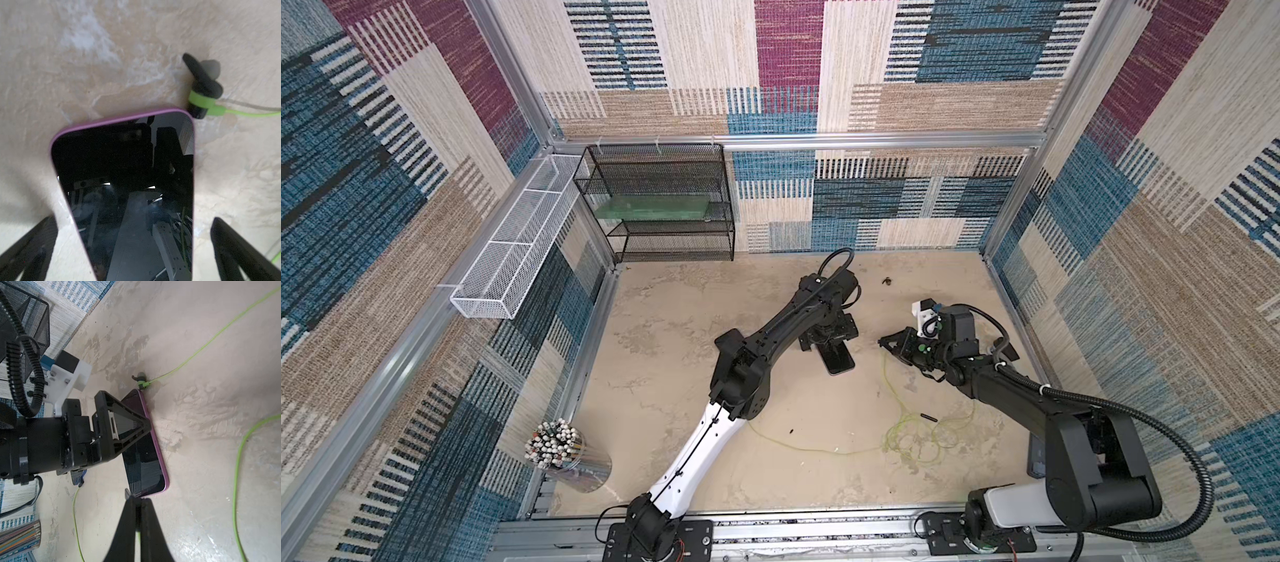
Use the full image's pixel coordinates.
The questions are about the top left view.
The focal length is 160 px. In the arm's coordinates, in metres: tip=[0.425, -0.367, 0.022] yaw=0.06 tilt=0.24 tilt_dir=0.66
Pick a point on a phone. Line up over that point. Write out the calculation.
Phone: pixel (127, 184)
Going straight down, the gripper lands at: (135, 225)
Error right in the picture ≈ -0.005 m
Error up in the picture ≈ 0.030 m
Picture right, in the arm's axes = (cos(yaw), sin(yaw)) = (cos(0.06), sin(0.06)) = (0.998, 0.060)
Picture up, in the arm's axes = (-sin(yaw), cos(yaw)) = (-0.060, 0.998)
Move = error right · picture right + error up · picture up = -0.005 · (0.998, 0.060) + 0.030 · (-0.060, 0.998) = (-0.007, 0.030) m
Target = tip + move = (0.425, -0.367) + (-0.007, 0.030) = (0.418, -0.337) m
Distance to move = √((-0.007)² + 0.030²) = 0.031 m
Already lined up (within 0.02 m)? 0.031 ≥ 0.02, so no
